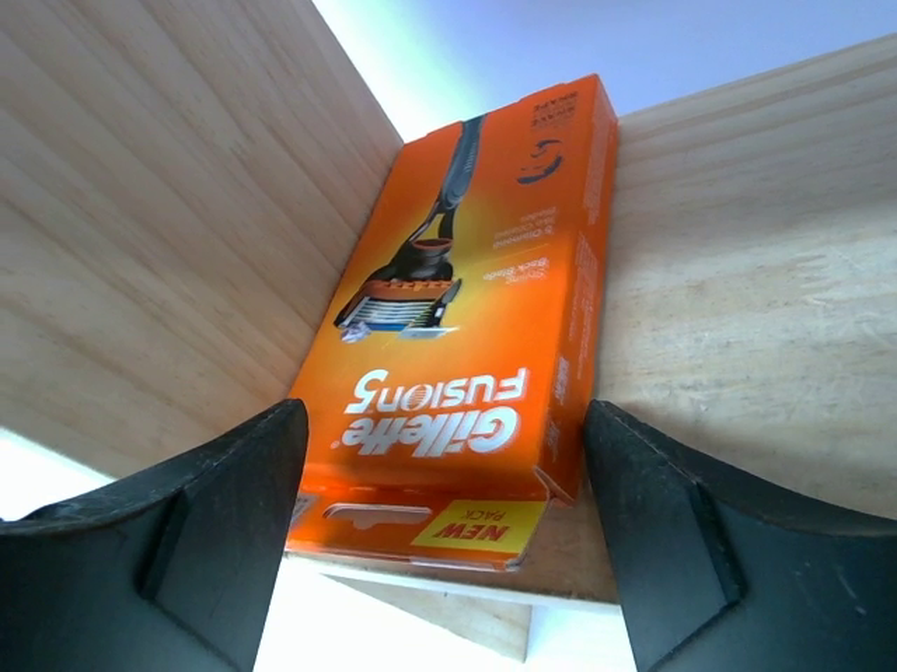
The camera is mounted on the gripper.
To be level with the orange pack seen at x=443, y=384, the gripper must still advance 0.01 m.
